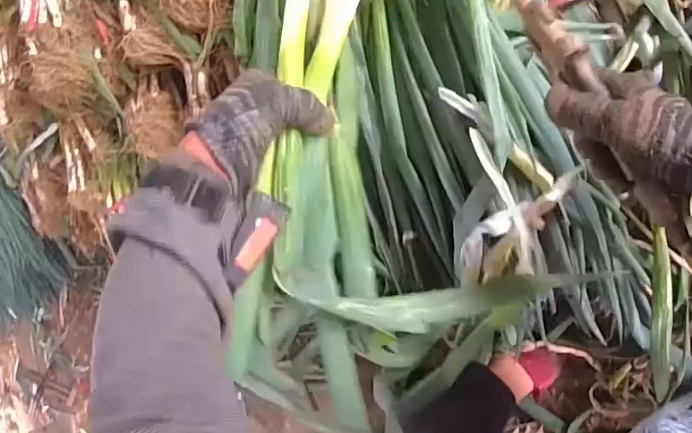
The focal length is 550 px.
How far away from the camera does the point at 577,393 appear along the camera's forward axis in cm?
84.0

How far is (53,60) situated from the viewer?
929mm

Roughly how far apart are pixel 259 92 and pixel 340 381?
0.806 feet

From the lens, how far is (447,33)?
64.8 cm

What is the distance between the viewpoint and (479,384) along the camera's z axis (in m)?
0.702

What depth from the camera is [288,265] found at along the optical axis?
1.408ft

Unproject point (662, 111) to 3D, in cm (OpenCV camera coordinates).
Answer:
(19.4, -6.1, 29.4)

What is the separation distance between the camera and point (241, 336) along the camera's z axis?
1.433 feet

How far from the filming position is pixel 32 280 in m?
1.980

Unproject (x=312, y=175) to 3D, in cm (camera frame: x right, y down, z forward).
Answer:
(-2.7, -3.1, 43.3)

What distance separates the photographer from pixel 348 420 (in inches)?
18.09

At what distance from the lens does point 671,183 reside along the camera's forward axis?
0.306 meters

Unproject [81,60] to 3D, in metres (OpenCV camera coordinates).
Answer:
(-0.536, -0.282, 0.968)
